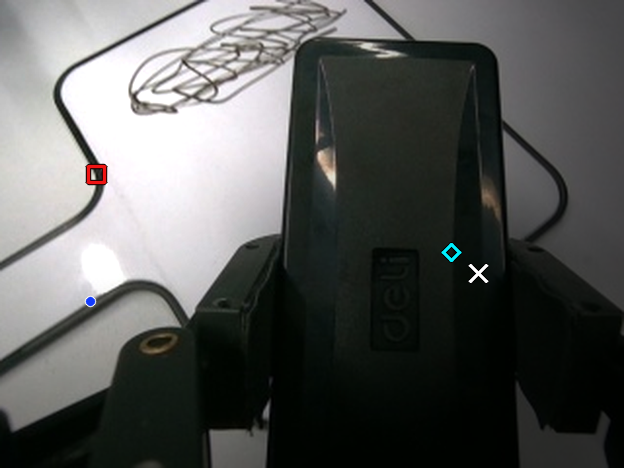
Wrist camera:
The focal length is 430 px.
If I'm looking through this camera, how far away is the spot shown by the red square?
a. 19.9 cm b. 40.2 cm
a. 19.9 cm
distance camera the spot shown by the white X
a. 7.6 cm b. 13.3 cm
a. 7.6 cm
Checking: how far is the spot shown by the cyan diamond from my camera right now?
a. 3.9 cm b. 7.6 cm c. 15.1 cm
b. 7.6 cm
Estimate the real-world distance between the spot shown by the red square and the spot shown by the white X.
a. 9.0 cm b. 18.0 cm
b. 18.0 cm
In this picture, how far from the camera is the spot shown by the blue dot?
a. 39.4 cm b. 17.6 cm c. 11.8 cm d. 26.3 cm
b. 17.6 cm
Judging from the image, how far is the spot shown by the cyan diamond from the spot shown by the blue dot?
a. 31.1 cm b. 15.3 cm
b. 15.3 cm
